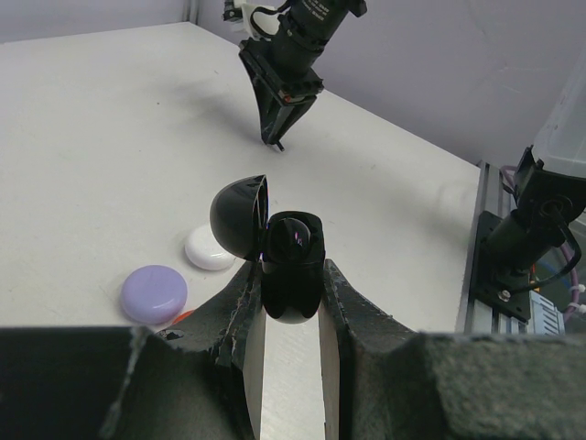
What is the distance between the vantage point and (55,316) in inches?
10.13

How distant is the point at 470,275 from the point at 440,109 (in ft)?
1.306

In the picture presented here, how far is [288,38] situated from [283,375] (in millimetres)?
351

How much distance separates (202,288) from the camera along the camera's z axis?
0.310 m

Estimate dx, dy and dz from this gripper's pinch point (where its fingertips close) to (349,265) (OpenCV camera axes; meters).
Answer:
(0.059, 0.026, 0.234)

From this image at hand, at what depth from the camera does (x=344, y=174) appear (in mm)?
514

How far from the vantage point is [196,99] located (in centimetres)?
54.8

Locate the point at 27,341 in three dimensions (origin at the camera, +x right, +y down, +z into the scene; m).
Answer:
(-0.025, 0.011, 0.034)

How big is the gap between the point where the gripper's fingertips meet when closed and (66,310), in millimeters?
208

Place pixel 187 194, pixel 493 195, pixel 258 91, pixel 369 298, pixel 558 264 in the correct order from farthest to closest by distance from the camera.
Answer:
1. pixel 493 195
2. pixel 558 264
3. pixel 258 91
4. pixel 187 194
5. pixel 369 298

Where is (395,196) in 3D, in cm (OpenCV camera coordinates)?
(14.5, -3.8, 51.1)

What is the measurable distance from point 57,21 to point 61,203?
43.4 cm

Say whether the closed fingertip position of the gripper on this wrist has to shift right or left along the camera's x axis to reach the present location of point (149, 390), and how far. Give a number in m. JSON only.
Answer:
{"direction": "left", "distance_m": 0.017}

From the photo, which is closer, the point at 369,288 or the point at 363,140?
the point at 369,288

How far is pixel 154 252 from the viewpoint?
322mm

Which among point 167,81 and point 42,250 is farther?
point 167,81

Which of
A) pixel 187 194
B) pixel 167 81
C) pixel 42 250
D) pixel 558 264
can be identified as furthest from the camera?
pixel 167 81

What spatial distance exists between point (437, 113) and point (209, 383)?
0.756 meters

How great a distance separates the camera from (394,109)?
0.737 meters

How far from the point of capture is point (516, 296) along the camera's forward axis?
42.1 cm

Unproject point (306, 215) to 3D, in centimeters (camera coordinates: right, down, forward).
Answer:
(0.4, -0.2, 11.7)

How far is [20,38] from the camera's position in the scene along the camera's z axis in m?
0.543

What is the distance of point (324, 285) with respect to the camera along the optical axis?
0.112 m

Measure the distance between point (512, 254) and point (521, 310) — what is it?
0.069m

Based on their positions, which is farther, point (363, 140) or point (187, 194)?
point (363, 140)

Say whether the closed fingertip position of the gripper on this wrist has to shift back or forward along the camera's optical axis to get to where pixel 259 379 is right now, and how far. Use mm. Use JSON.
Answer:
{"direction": "back", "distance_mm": 33}

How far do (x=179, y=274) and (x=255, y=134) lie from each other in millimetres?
291
